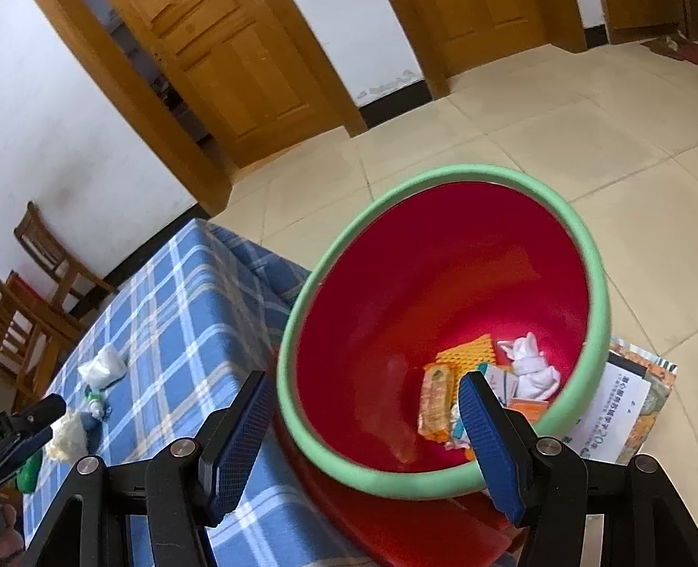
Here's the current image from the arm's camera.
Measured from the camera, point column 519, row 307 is 37.3cm away.
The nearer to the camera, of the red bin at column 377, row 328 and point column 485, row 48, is the red bin at column 377, row 328.
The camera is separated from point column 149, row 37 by 137.3cm.
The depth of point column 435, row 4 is 131.6cm.
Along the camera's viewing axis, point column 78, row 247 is 183.0cm out.
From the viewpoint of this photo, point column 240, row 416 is 8.7cm away.
